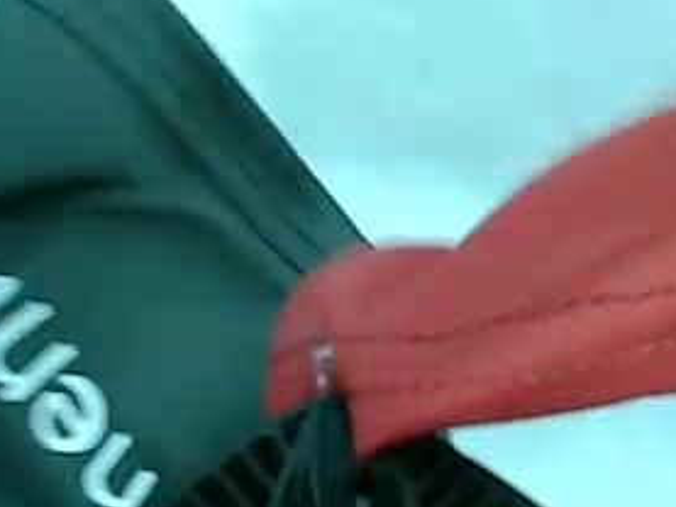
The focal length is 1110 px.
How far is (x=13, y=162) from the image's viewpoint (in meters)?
0.184

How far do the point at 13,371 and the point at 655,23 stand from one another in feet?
0.448

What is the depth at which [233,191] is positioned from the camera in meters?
0.215

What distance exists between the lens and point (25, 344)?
0.581ft

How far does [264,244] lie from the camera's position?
217 millimetres

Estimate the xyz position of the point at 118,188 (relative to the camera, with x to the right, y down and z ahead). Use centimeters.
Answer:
(-3.9, -1.1, 19.8)

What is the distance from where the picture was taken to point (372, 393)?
0.133 m

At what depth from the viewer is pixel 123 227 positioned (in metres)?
0.196

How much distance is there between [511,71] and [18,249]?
0.103m

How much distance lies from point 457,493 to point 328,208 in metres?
0.119

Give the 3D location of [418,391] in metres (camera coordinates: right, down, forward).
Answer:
(0.010, 0.016, 0.132)

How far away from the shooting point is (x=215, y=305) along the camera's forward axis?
20.5 cm

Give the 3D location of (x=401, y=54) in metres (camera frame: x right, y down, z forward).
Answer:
(0.013, -0.040, 0.225)

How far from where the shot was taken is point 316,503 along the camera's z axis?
0.396ft

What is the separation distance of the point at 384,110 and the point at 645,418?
88 mm

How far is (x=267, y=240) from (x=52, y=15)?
2.33 inches

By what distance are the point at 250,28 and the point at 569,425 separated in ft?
0.360

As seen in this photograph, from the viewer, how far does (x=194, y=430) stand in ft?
0.650
